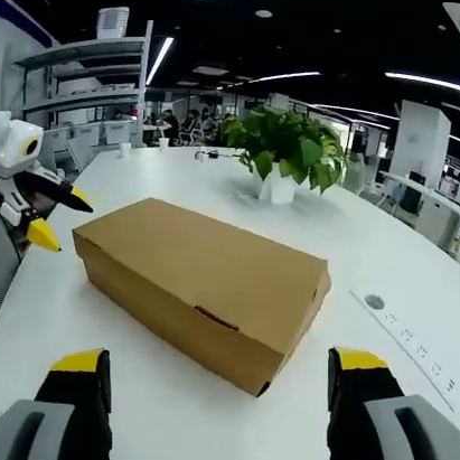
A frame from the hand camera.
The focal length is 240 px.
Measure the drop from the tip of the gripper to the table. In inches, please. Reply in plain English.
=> To bring its tips level with the table, the hand must descend 4.7 inches.
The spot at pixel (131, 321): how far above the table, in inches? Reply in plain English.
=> Measured up from the table, the spot at pixel (131, 321) is at 0.0 inches.
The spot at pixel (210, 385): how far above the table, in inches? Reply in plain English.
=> Measured up from the table, the spot at pixel (210, 385) is at 0.0 inches.
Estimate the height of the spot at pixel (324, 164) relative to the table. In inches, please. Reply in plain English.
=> The spot at pixel (324, 164) is 6.1 inches above the table.
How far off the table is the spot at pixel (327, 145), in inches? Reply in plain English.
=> Relative to the table, the height of the spot at pixel (327, 145) is 8.1 inches.
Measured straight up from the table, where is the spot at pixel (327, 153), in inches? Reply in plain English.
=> Measured up from the table, the spot at pixel (327, 153) is at 7.3 inches.
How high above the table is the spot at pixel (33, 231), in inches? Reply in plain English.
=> The spot at pixel (33, 231) is 4.7 inches above the table.
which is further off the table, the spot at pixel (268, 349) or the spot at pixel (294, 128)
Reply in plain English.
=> The one that's higher is the spot at pixel (294, 128).
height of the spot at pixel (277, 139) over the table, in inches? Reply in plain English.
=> Relative to the table, the height of the spot at pixel (277, 139) is 7.6 inches.
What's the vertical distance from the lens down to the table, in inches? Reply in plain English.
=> The camera is 9.2 inches above the table.
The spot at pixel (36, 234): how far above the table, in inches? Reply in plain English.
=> The spot at pixel (36, 234) is 4.5 inches above the table.
